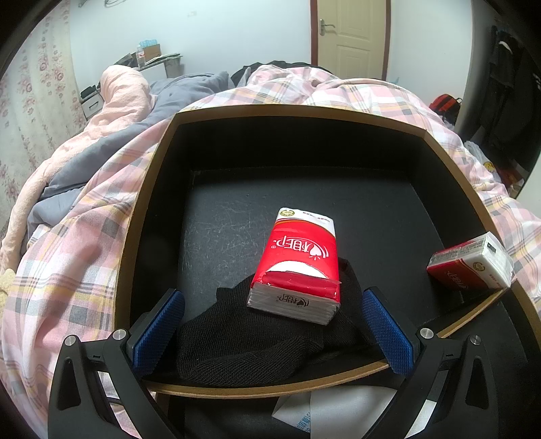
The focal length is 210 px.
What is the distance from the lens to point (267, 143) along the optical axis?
21.4 centimetres

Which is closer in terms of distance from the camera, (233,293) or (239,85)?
(233,293)

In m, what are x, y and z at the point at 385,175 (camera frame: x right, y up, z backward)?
(0.158, 0.074, -0.255)

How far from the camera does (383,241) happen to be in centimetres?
19.6

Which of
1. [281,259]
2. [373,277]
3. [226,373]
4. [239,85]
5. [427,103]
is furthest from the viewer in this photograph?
[427,103]

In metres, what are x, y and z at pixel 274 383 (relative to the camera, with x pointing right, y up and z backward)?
(0.001, -0.076, -0.081)

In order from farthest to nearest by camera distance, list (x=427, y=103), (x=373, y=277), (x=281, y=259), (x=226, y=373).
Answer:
(x=427, y=103), (x=373, y=277), (x=281, y=259), (x=226, y=373)

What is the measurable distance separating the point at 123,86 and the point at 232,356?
48.5 cm

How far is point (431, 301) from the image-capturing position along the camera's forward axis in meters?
0.16

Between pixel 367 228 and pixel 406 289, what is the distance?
7.7 centimetres

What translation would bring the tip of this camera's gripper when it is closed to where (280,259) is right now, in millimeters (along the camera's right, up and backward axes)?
(5, 17, 10)

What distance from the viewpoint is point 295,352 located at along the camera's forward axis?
0.10 m

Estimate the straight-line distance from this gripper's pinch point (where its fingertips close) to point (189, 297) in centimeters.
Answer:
7.7

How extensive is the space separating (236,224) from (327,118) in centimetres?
14.6

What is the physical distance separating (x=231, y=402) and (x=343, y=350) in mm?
80

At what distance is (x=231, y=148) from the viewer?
8.37 inches

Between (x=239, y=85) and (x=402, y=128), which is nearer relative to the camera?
(x=402, y=128)

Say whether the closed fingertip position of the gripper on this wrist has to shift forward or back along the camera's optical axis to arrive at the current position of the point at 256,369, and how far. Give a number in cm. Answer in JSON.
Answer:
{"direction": "back", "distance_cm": 4.6}

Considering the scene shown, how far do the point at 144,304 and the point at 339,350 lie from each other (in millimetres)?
126

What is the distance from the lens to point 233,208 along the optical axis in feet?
0.67

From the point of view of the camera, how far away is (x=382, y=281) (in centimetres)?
17.3

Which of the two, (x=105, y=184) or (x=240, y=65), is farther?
(x=240, y=65)

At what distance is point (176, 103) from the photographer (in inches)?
12.12

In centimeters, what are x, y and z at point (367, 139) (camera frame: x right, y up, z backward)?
(11.5, 10.7, -21.8)

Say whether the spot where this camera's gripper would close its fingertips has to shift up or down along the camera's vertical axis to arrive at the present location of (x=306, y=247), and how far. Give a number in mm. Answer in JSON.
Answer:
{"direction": "up", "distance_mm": 22}

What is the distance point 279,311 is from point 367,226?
0.14m

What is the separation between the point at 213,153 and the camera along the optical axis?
214 mm
